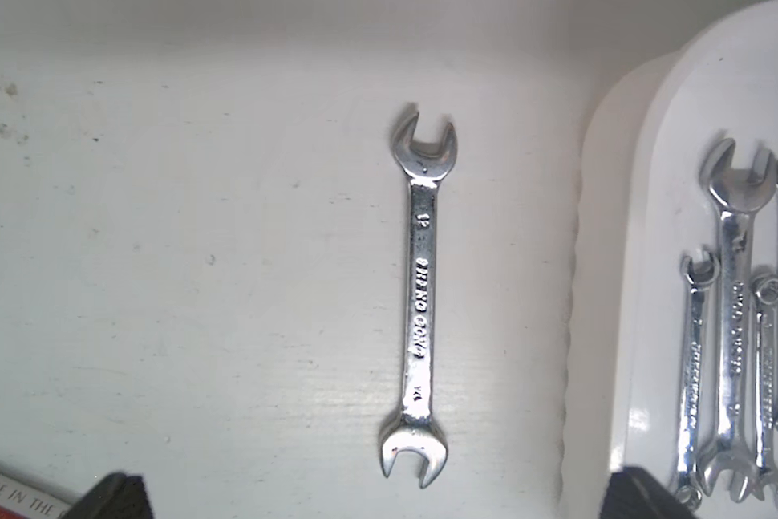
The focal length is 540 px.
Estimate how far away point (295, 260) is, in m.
0.226
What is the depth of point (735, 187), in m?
0.228
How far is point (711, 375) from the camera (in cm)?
24.0
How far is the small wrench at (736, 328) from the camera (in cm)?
23.3
